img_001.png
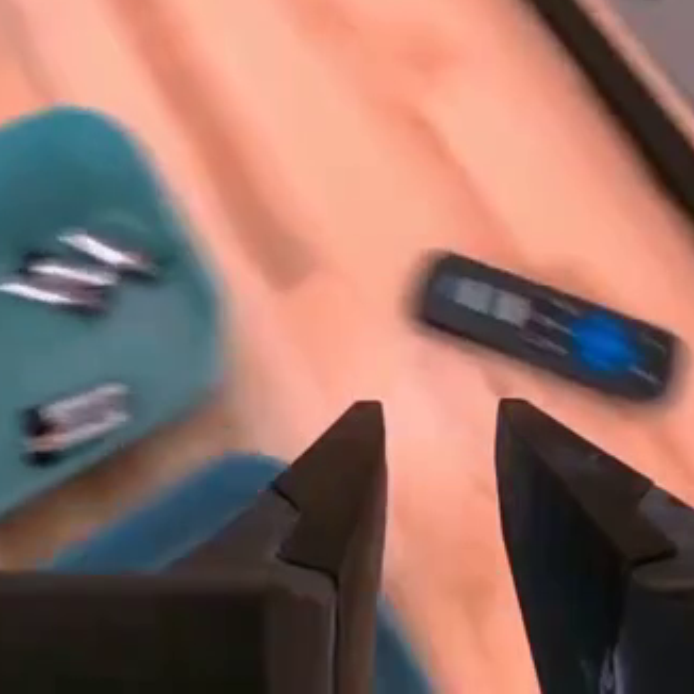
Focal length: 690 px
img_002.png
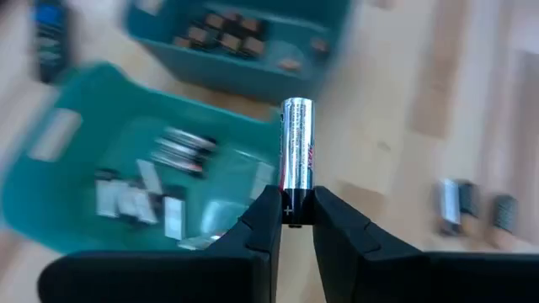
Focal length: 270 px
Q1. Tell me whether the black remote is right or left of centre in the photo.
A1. left

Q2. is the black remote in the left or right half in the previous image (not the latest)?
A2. right

